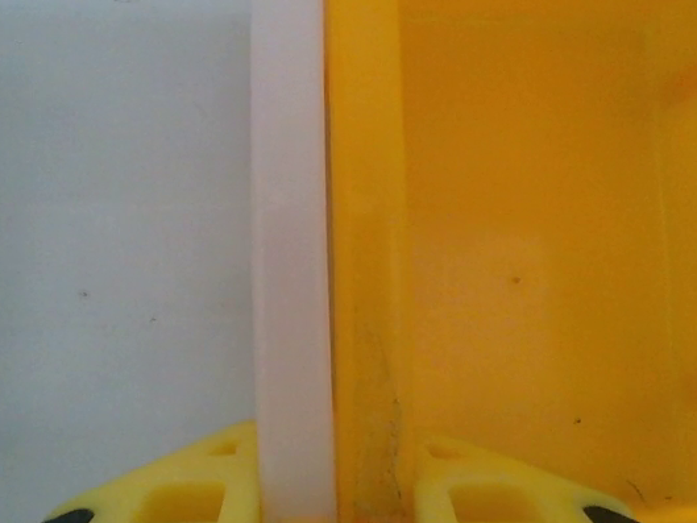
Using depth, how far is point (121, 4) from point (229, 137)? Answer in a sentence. I'd say 2.0 in.
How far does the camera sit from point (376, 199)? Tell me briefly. 2.8 in, roughly.
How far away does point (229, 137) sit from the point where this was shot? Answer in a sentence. I'd estimate 5.8 in.
